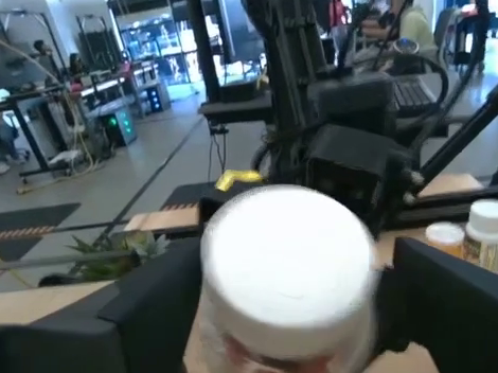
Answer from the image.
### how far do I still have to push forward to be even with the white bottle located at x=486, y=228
28.5 cm.

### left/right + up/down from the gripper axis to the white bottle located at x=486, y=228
25.7 cm right, 12.8 cm down.

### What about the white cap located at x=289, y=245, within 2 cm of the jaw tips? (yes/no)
Yes.

